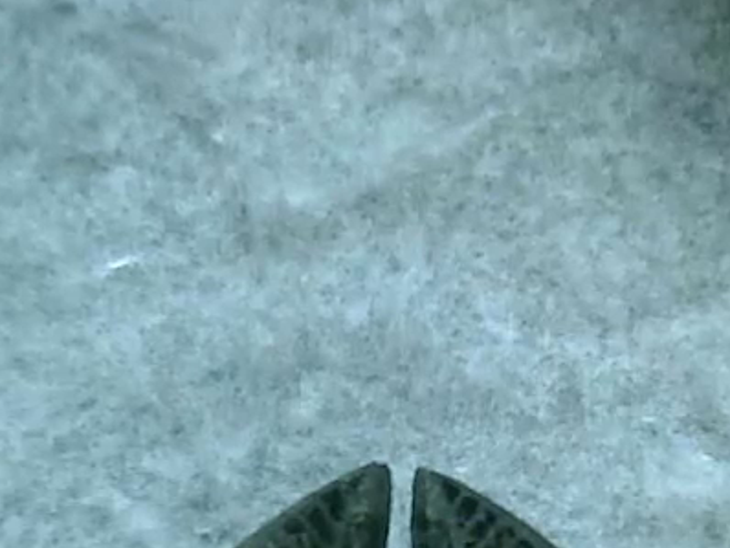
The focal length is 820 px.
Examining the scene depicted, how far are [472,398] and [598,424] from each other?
2.2cm

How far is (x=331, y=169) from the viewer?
0.147 meters

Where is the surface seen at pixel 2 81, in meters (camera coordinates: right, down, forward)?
(-0.062, -0.033, 0.155)

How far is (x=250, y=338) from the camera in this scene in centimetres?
14.1

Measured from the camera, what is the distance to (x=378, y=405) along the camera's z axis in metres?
0.137

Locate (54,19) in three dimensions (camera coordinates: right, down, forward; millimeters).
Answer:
(-54, -44, 157)

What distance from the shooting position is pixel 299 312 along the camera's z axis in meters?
0.141

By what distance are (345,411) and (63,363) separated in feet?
0.154

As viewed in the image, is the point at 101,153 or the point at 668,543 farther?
the point at 101,153

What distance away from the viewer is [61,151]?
0.496 ft

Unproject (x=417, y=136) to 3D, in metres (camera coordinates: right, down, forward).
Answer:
(0.009, -0.024, 0.147)

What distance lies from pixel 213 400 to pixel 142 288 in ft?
0.074

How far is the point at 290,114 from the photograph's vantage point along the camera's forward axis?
0.149 meters

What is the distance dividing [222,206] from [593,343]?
2.65 inches

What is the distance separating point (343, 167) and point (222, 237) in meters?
0.024

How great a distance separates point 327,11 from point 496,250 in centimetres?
5.3

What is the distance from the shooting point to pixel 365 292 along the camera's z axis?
0.463 ft

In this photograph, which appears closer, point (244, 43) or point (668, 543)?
point (668, 543)

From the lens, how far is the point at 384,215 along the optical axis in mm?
144

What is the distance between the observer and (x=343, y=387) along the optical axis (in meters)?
0.138
